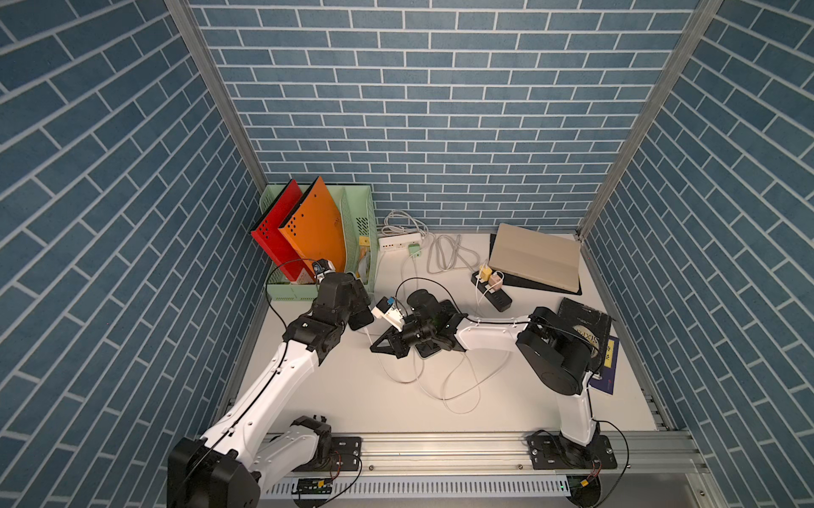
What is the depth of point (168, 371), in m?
0.684
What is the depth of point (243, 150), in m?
0.969
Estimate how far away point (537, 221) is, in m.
1.239
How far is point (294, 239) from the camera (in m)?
0.842
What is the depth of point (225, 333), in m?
0.891
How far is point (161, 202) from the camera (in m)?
0.662
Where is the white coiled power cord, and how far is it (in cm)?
(443, 251), 117.9 cm
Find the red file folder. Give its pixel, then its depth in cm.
(267, 234), 84.3 cm
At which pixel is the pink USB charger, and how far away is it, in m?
(495, 280), 1.000 m
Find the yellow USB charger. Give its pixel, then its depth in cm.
(485, 272), 102.5 cm
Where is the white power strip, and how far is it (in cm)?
(397, 243), 114.9 cm
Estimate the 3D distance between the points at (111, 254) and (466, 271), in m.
0.909
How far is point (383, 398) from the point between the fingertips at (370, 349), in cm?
14.0
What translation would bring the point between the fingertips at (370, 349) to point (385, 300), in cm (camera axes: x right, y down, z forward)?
4.3, -13.1, -3.3
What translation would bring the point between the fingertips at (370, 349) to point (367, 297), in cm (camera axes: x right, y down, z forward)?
0.6, -14.4, -7.6
